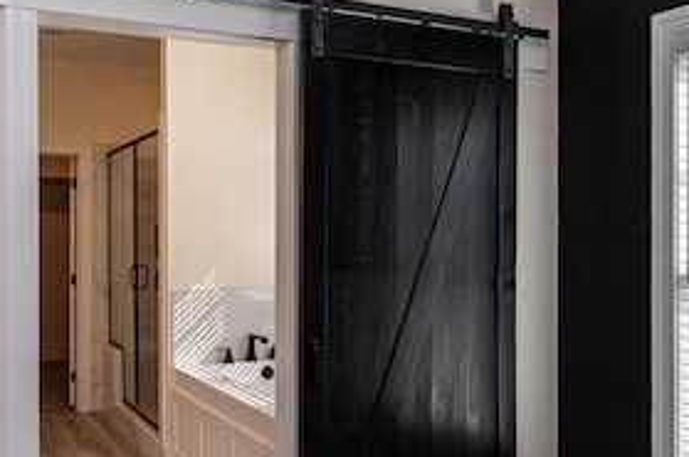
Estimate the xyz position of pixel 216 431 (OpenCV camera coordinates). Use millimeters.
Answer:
(-643, 1010, 3934)

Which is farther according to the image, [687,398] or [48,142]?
[48,142]

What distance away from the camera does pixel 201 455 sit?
13.7 feet

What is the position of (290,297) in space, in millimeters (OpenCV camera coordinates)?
(-191, 242, 2776)

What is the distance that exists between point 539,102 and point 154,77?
430cm

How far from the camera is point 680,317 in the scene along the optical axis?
112 inches

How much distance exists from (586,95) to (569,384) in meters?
1.14

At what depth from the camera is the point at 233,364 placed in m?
4.56

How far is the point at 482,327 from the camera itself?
3077 mm

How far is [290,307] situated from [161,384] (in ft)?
8.00

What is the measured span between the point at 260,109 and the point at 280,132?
213 cm

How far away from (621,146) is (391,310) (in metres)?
1.06

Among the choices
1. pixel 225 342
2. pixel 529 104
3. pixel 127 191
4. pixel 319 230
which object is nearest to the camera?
pixel 319 230

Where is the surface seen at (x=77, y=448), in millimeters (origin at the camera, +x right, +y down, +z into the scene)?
(-1809, 1490, 5287)

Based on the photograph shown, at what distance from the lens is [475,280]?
10.1 ft

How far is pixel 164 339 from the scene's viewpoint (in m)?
4.81

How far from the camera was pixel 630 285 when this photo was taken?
10.0 ft

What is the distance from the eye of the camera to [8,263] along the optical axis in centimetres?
229

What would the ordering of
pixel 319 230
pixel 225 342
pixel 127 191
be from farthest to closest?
pixel 127 191
pixel 225 342
pixel 319 230

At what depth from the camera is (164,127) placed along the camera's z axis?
4.64 m

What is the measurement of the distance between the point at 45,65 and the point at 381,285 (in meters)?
4.59

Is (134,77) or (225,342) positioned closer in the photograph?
(225,342)
